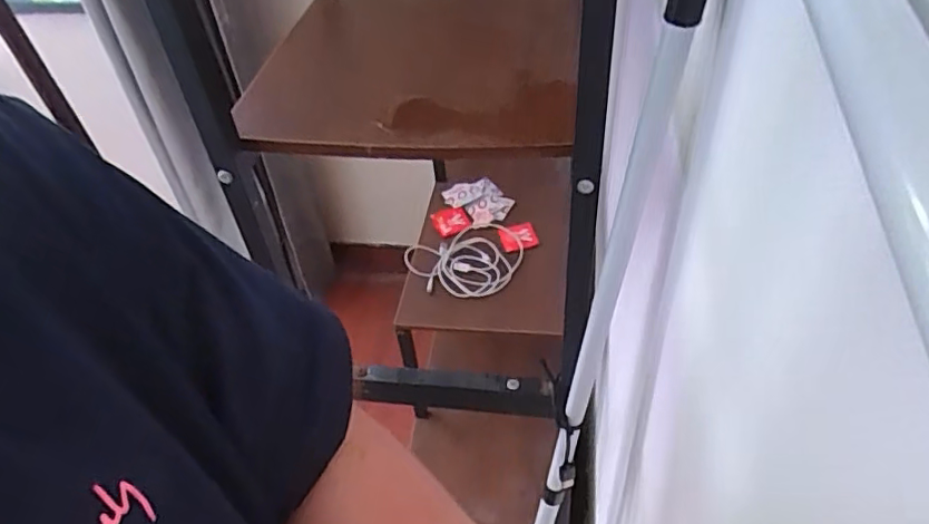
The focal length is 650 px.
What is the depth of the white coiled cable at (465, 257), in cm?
113.9
